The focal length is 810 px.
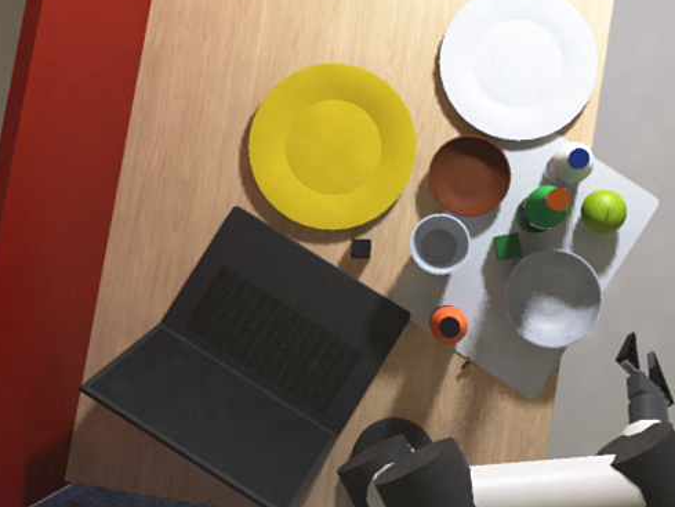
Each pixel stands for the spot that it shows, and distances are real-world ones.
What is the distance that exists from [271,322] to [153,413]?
0.24 metres

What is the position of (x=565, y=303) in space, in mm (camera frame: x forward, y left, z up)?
(1263, -359, -79)

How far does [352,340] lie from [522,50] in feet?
1.77

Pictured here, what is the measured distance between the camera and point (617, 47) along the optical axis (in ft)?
7.23

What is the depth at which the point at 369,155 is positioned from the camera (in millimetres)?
1308

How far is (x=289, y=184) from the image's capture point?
131.5 centimetres

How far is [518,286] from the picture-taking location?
1.26m

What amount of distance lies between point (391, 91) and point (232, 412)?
0.55 meters

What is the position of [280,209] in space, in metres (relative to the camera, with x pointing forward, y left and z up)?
(1.306, 0.089, 0.070)

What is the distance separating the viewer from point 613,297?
217.8 centimetres

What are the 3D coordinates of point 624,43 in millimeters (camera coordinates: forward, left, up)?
(2203, -799, 586)

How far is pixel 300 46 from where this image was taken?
4.368ft

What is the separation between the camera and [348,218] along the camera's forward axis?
51.04 inches

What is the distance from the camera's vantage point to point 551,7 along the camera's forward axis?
1276 mm

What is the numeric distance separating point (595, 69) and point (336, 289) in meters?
0.54

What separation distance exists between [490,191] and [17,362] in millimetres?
725

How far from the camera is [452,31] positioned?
128.9 cm
